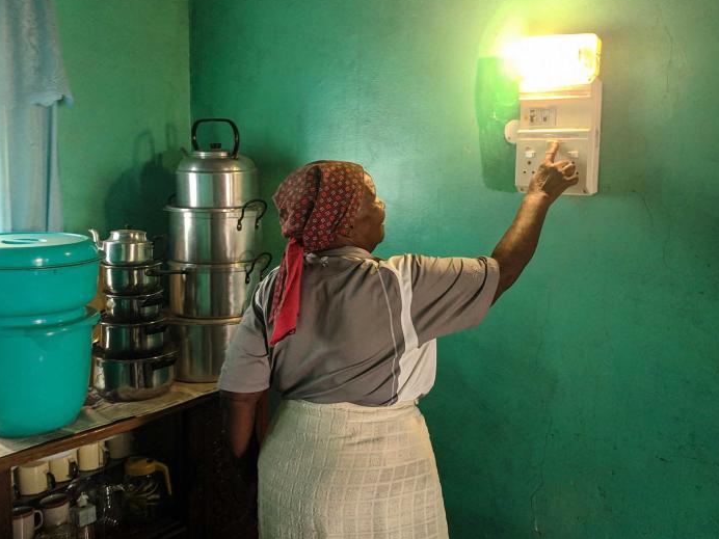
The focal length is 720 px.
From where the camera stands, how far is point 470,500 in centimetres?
197

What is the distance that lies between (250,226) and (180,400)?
550 millimetres

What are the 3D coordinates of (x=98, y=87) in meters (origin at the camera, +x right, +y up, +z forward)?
(-0.80, 0.56, 2.21)

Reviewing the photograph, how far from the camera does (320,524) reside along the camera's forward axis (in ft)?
4.84

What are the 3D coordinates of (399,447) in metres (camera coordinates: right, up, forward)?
(0.08, -0.38, 1.52)

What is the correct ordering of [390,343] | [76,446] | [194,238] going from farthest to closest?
1. [194,238]
2. [76,446]
3. [390,343]

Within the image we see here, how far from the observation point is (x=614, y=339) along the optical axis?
1.71 metres

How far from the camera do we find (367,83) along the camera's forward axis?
2.04m

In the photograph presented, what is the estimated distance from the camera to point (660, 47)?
1.58 meters

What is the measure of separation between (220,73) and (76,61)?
45cm

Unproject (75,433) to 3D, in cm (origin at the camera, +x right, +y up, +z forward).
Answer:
(-70, -40, 176)

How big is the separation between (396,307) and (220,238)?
85 centimetres

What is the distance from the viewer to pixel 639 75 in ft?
5.29

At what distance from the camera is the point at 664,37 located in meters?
1.58

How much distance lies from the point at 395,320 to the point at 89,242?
820mm

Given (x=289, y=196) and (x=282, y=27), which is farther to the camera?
(x=282, y=27)

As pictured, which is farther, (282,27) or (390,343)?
(282,27)

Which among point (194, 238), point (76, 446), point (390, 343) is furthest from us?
point (194, 238)

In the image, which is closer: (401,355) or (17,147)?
(401,355)

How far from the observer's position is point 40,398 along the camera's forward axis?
1.69 metres

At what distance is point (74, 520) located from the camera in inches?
75.8

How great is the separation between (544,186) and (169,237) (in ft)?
3.81

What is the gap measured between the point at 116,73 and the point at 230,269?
74cm
